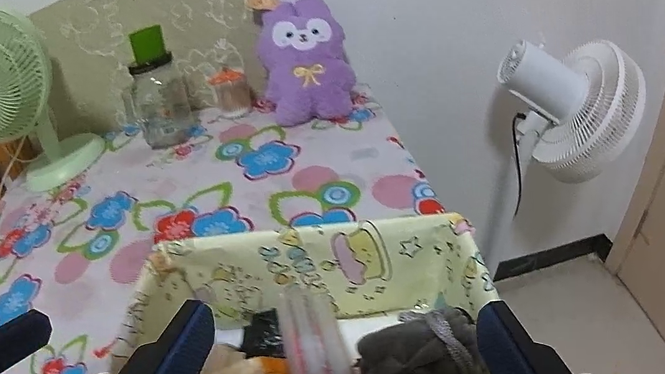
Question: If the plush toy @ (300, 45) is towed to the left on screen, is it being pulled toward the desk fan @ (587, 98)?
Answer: no

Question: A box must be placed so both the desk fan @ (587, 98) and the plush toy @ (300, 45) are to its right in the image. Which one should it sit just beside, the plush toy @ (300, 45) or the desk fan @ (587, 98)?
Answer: the plush toy

